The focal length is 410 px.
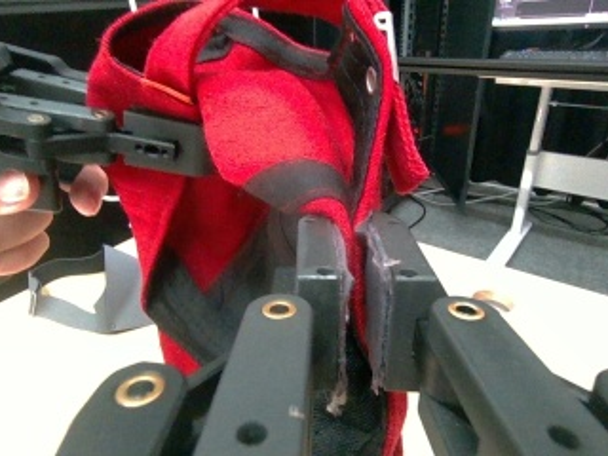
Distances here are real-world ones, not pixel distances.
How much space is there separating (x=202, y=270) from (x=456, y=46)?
1897 millimetres

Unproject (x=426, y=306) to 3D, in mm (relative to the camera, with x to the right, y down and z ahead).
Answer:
(23, 15, 77)

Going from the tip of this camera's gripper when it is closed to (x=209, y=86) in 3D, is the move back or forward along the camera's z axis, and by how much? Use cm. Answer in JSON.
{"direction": "forward", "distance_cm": 2.7}

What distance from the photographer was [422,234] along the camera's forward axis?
184.0 centimetres

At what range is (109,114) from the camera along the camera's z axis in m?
0.158

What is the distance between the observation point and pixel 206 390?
2.51 inches

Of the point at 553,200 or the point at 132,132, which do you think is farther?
the point at 553,200

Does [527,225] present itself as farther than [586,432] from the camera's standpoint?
Yes

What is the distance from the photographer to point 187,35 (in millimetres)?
126

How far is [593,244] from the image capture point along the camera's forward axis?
1699 millimetres

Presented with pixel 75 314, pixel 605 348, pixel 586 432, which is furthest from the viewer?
pixel 75 314

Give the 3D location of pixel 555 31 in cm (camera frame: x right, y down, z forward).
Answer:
(86.2, -67.4, 139.5)

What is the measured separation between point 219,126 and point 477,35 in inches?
65.99

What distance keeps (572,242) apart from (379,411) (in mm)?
1967

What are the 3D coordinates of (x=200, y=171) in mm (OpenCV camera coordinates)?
(-39, -21, 155)

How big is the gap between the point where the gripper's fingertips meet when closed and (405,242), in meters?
0.026

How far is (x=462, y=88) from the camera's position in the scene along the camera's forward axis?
1698mm

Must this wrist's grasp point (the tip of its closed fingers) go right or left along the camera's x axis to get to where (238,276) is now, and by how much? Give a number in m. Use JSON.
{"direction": "left", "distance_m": 0.036}

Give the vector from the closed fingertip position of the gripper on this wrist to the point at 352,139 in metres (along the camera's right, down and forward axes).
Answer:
(0.006, -0.035, 0.021)

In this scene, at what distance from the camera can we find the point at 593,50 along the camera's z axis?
4.340 ft

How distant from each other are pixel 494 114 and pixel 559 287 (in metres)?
1.723

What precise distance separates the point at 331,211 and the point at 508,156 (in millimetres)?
2257

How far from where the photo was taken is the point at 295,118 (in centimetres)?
12.8

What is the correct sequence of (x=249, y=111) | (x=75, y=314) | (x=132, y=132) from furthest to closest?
(x=75, y=314) → (x=132, y=132) → (x=249, y=111)

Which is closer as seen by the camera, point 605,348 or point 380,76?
point 380,76

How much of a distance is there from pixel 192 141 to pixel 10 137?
65mm

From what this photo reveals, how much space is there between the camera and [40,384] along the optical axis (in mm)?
441
